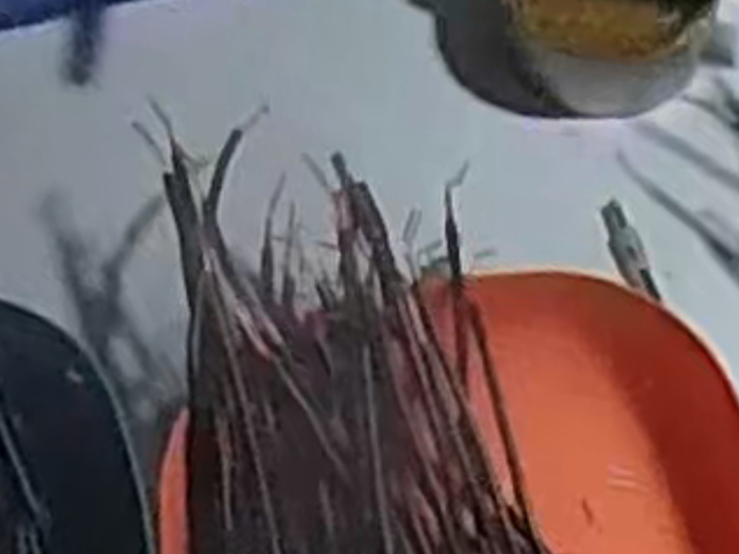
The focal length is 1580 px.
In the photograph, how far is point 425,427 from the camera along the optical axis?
38.5 cm

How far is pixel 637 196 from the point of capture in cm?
43.9

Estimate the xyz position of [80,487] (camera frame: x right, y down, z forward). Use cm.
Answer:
(-6.6, 4.8, 38.2)

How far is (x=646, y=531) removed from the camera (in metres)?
0.386

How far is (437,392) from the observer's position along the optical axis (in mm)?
387

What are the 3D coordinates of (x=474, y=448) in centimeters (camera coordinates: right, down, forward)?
(2.6, 4.1, 38.6)

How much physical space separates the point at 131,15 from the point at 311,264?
0.122 metres

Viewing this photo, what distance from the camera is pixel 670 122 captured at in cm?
44.9

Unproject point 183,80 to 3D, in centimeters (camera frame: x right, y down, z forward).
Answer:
(-5.2, -5.6, 45.8)

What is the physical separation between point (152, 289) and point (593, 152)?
127 mm

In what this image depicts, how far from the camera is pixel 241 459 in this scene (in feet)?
1.234

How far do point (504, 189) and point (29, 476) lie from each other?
144 mm

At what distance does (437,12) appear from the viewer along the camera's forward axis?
474 millimetres

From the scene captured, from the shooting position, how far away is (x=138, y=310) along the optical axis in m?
0.425

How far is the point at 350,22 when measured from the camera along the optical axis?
472 mm

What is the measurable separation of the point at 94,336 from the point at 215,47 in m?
0.098
